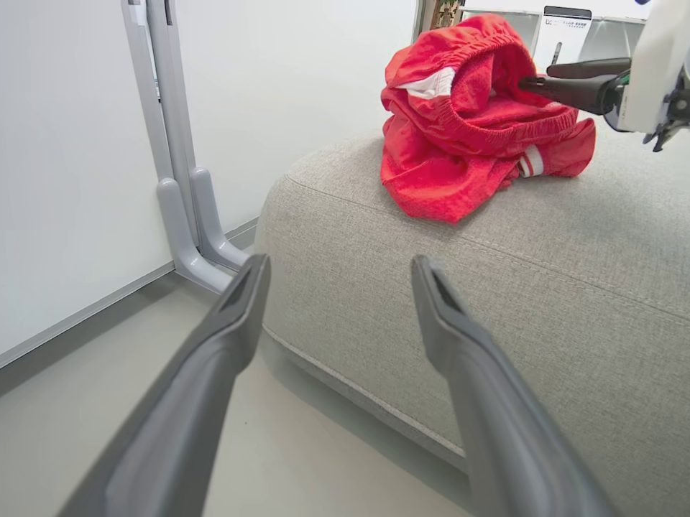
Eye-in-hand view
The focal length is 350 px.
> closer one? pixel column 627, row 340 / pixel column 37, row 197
Pixel column 627, row 340.
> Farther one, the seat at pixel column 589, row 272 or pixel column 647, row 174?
Pixel column 647, row 174.
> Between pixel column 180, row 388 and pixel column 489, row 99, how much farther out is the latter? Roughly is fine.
25 cm.
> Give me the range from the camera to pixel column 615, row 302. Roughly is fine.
26 cm.
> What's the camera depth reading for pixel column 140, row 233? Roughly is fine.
57 cm.
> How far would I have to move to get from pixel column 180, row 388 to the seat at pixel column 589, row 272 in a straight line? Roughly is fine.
30 cm.
